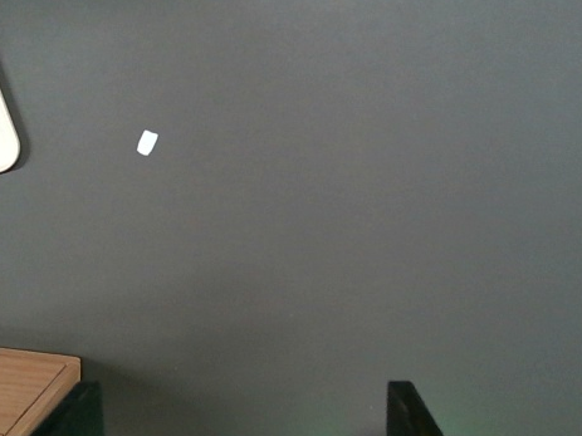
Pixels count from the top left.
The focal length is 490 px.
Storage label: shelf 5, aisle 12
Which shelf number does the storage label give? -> Shelf 5
What's the range from the camera to the spot at pixel [429, 251], in cm? Tell me briefly. -> 64.6 cm, roughly.
distance from the spot at pixel [143, 216] to the tiny white scrap seen at [147, 143], in cm? Tell me briefly. -> About 9.4 cm, straight-line.
Estimate how far from the lens the tiny white scrap seen at [147, 143] is. Give it in cm. Tell me briefly. -> Depth: 59.7 cm.
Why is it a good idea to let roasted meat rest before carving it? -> Resting helps the meat hold on to its juices when it is cut.
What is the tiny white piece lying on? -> It is lying on a plain, dark grey surface.
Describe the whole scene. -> A mostly bare, dark grey surface is seen from above, with a tiny white piece lying on it. A pale object with a rounded corner and the corner of a brown wooden item are partly in view on the left. Two dark gripper fingers show at the bottom edge.
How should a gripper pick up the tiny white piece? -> Line the fingers up on either side of it and close them slowly and gently so it doesn't slip away.
